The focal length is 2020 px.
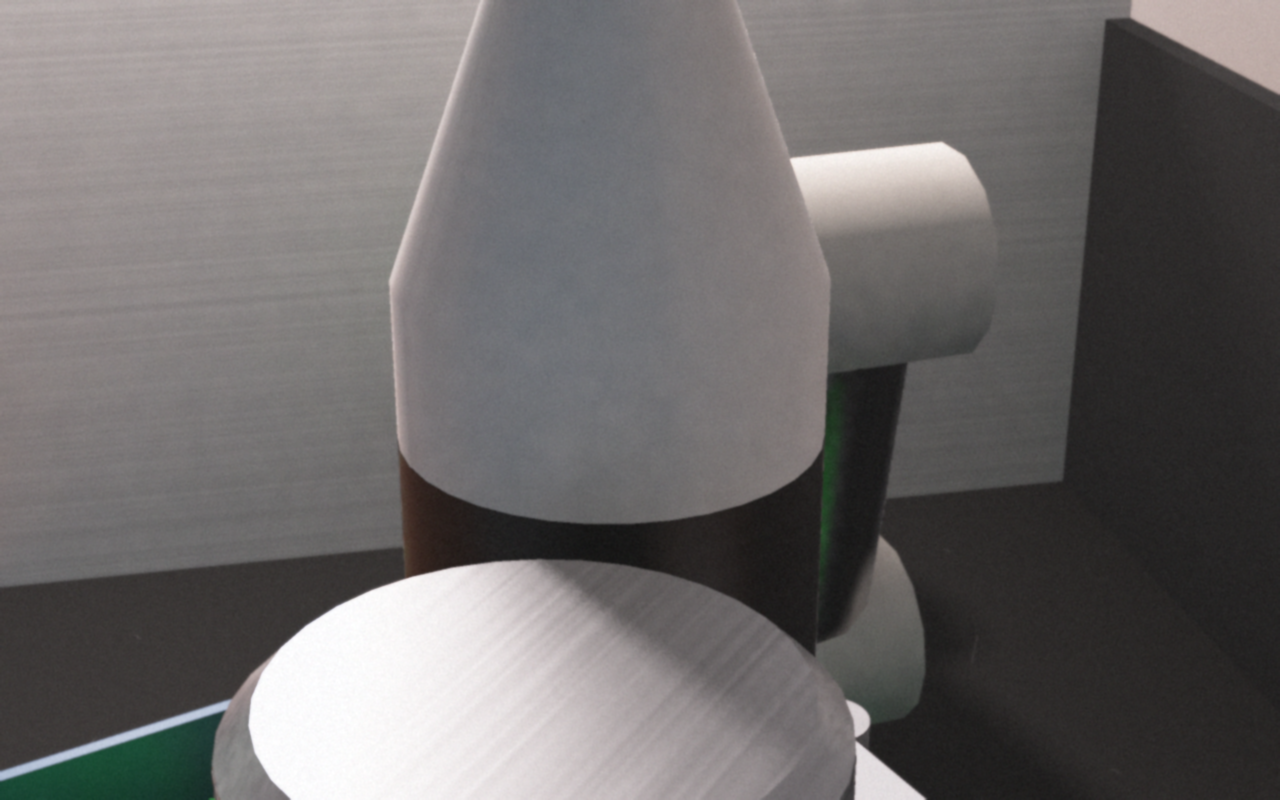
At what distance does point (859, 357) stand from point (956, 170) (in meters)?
0.095

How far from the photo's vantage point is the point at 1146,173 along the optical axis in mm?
1444

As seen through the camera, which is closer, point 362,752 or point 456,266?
point 362,752

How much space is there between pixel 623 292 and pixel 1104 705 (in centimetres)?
114.6

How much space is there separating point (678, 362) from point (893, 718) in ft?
2.738

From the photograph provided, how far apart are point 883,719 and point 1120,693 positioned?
35.0cm

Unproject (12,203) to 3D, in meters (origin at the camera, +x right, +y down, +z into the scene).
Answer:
(-0.427, -0.134, 1.370)

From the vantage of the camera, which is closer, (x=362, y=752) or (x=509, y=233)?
(x=362, y=752)

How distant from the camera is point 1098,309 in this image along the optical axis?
5.064ft

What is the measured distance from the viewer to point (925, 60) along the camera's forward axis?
4.825 ft

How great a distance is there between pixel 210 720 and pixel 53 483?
590 millimetres

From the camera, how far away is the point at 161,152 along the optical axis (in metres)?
1.378

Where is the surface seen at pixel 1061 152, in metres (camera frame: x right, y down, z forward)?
(0.319, -0.187, 1.523)

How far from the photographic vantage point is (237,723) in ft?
0.672

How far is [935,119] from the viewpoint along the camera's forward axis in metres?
1.491

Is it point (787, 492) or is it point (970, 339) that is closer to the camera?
point (787, 492)

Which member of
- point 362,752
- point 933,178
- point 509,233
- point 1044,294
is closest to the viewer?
point 362,752

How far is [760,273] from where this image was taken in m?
0.255

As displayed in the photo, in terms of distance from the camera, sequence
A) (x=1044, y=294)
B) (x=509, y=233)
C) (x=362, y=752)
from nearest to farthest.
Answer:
(x=362, y=752) → (x=509, y=233) → (x=1044, y=294)

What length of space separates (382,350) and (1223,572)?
0.614 metres

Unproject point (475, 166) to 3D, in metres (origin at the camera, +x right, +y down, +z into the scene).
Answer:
(-0.021, -0.029, 0.253)

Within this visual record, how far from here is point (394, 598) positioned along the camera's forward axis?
22.5 centimetres

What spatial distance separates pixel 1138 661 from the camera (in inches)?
54.37
